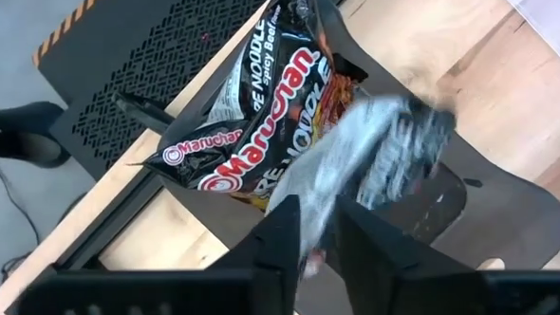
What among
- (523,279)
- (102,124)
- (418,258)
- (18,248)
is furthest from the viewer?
(18,248)

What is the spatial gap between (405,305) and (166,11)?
0.606m

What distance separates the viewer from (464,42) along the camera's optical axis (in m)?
0.225

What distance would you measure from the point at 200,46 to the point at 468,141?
0.449m

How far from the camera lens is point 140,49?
54.7 centimetres

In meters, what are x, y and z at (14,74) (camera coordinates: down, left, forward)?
(-0.311, 0.991, 1.159)

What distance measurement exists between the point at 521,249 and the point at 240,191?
219 mm

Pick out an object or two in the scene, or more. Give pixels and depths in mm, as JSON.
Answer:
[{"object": "dark packet", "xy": [266, 124], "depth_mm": 149}]

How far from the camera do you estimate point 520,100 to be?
22.2 centimetres

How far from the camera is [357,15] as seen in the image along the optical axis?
23.3cm

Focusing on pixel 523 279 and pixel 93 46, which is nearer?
pixel 523 279

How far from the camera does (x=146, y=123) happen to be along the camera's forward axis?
22.3cm

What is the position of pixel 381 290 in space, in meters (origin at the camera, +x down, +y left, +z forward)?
(0.028, -0.021, 0.064)

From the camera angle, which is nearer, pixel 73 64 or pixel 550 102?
pixel 550 102

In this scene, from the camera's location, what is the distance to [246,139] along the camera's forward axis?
14.7 cm

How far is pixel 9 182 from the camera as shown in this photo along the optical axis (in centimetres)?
116.1

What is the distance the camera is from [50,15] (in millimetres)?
1125

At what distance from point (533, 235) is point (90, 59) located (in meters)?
1.269
